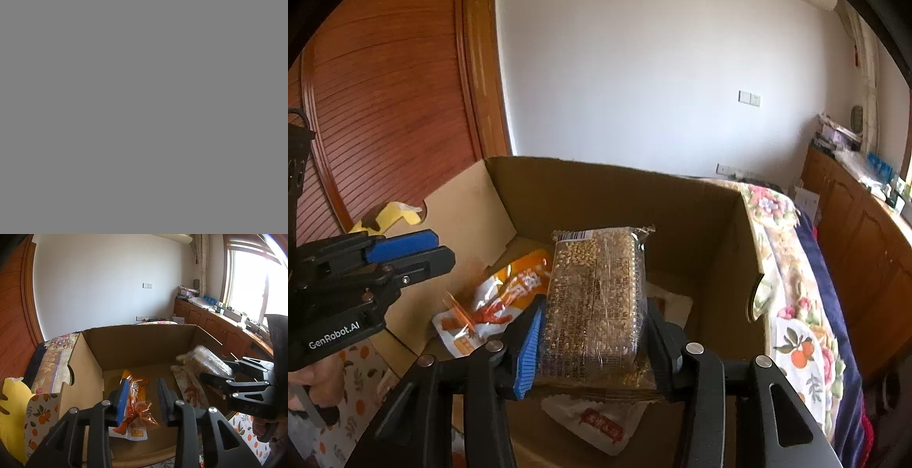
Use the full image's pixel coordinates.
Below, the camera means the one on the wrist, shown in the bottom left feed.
farther from camera: the spot at (113, 272) or the small brown snack packet at (146, 416)? The spot at (113, 272).
The spot at (208, 296) — depth? [centimeters] Round it. About 152 cm.
What's the camera's distance to the open cardboard box at (140, 344)? [centimeters] Round it. About 27 cm.
In this picture, how far from the camera is the orange packet at (135, 381)? [centimeters] Round it. About 25 cm.
Work out which of the spot at (56, 380) and the spot at (183, 417) is closer to the camera. The spot at (183, 417).
Please tell me the depth of the spot at (112, 275) as seen from the camera. [centimeters] Round it. About 133 cm.
